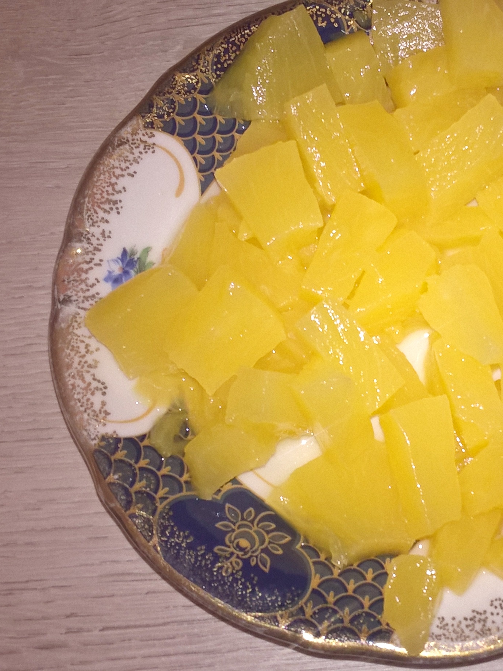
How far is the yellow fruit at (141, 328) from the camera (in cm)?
25.8
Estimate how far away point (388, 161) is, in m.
0.26
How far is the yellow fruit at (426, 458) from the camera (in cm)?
24.5
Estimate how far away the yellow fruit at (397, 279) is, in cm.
26.3
